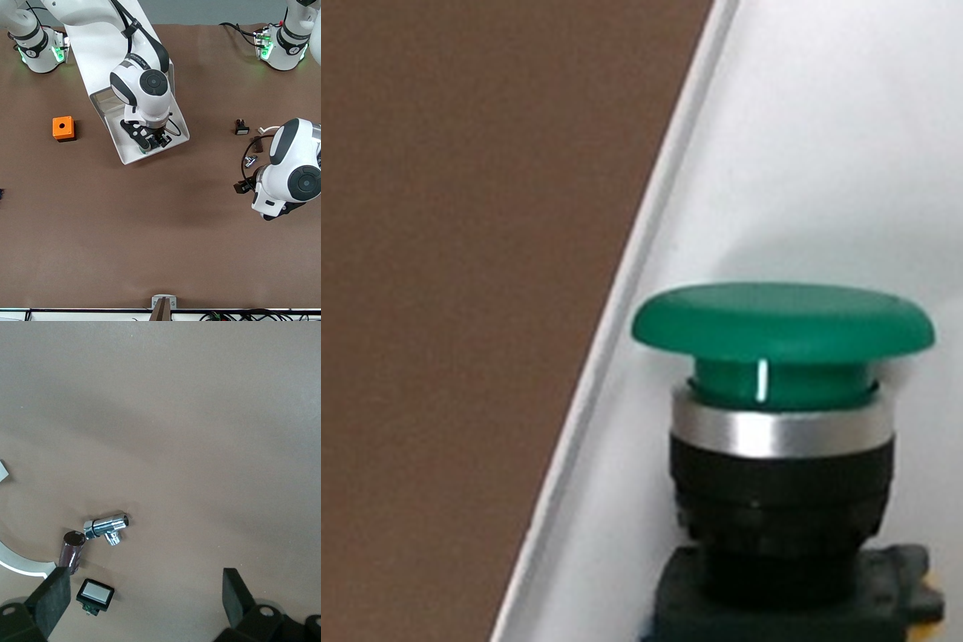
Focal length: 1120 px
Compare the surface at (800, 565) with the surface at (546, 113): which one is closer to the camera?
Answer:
surface at (800, 565)
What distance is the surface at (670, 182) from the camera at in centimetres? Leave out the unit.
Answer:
20.4
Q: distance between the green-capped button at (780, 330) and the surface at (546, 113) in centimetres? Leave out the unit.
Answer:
12.7
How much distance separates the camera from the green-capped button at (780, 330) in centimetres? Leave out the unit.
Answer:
13.5
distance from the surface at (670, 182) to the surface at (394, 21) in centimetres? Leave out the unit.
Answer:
8.3
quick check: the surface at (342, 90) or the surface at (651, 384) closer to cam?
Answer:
surface at (651, 384)
